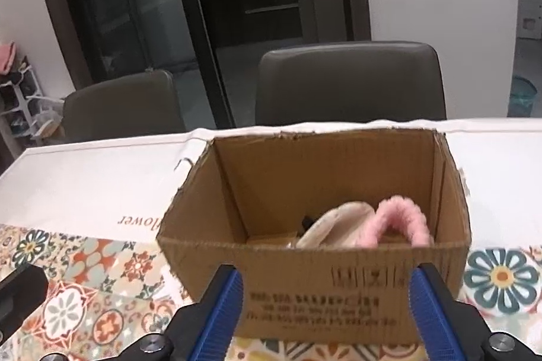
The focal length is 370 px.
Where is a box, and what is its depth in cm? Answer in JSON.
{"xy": [246, 196], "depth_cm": 40.6}
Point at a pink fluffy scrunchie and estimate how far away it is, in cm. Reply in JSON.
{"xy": [397, 212], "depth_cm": 32.5}
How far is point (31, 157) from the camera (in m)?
0.756
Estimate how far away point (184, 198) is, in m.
0.305
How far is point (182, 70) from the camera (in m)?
1.667
